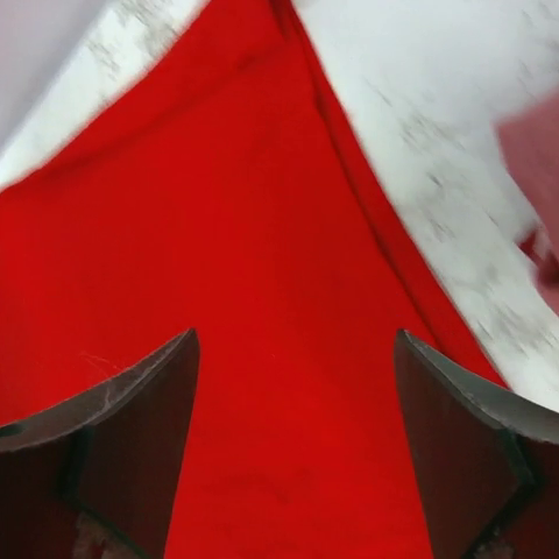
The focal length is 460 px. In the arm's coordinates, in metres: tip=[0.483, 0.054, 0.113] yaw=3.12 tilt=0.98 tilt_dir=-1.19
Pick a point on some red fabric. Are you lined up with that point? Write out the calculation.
Red fabric: pixel (218, 206)
Spot straight below the gripper: (392, 321)
Gap right in the image ≈ -0.112 m
Gap up in the image ≈ 0.069 m
Image right, in the arm's axes = (cos(yaw), sin(yaw)) = (cos(3.12), sin(3.12)) = (-1.000, 0.022)
Image up, in the arm's axes = (-sin(yaw), cos(yaw)) = (-0.022, -1.000)
Move = gap right * image right + gap up * image up = -0.112 * (-1.000, 0.022) + 0.069 * (-0.022, -1.000) = (0.110, -0.071) m
Goal = tip + move = (0.483, 0.054) + (0.110, -0.071) = (0.593, -0.017) m
Length of the move = sqrt(0.110^2 + (-0.071)^2) = 0.131 m
Lined up (within 0.02 m)? 0.131 >= 0.02, so no
